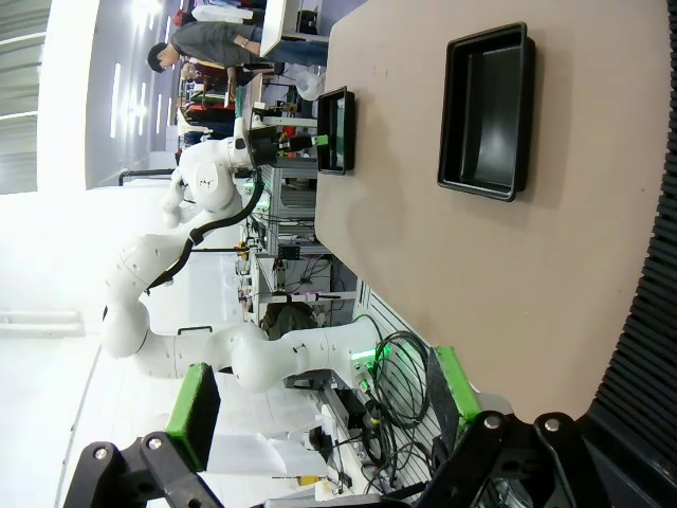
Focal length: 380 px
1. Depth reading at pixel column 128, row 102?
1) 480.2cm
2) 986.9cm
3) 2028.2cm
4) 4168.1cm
1
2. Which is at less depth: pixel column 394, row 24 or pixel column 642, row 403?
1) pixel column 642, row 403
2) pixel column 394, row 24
1
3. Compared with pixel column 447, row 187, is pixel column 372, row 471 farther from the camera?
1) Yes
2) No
1
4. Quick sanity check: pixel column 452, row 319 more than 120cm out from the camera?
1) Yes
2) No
2
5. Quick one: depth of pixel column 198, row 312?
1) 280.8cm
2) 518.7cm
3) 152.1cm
1
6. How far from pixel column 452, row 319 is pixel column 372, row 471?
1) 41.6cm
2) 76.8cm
2
